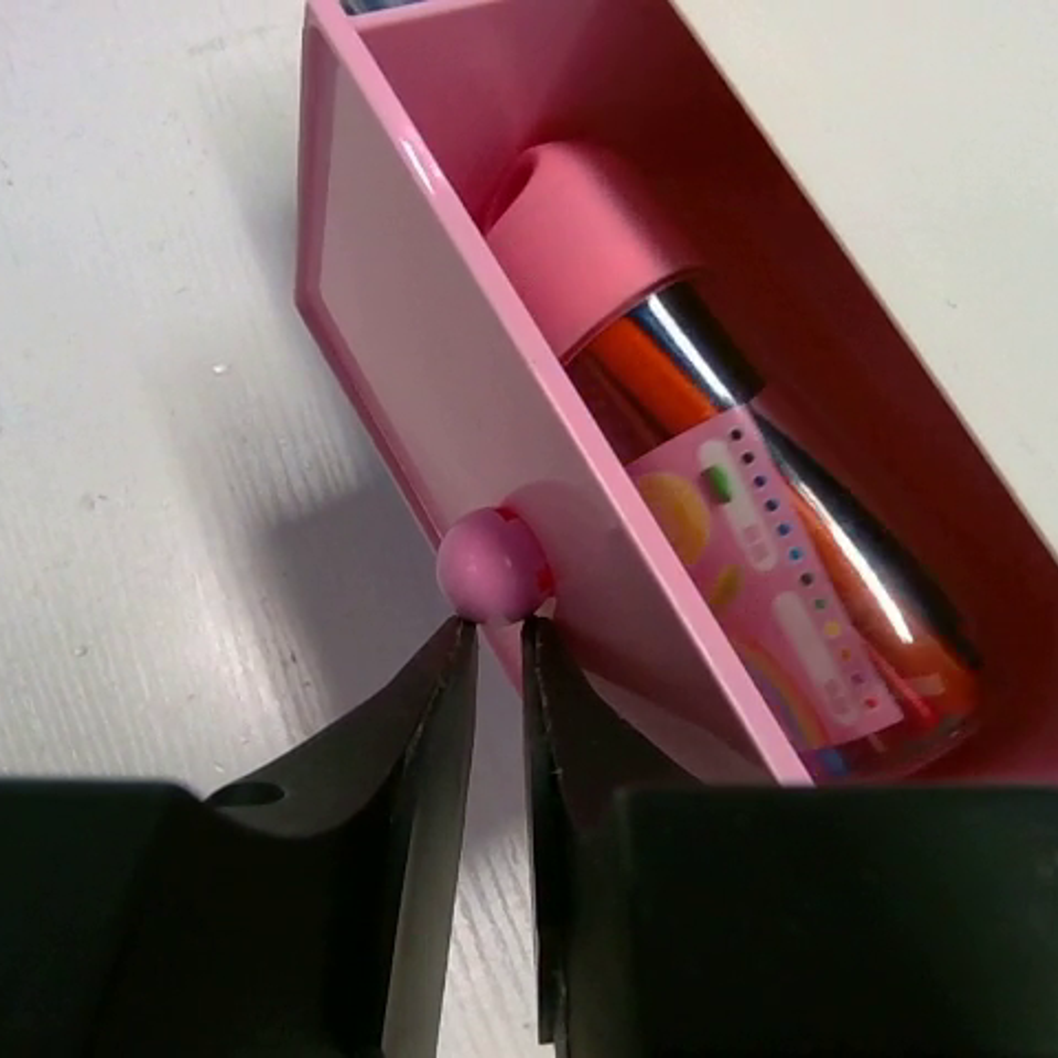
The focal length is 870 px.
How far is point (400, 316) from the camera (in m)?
0.138
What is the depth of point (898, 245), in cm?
12.6
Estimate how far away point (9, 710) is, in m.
0.217
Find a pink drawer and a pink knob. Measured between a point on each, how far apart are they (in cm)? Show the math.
Pink drawer: at (428, 93), depth ≈ 13.5 cm
Pink knob: at (492, 567), depth ≈ 13.2 cm
Gap across the image ≈ 7.5 cm
Depth gap = 13.5 - 13.2 = 0.3 cm
Distance = √(gap across the image² + depth gap²) = √(7.5² + 0.3²) = 7.5 cm
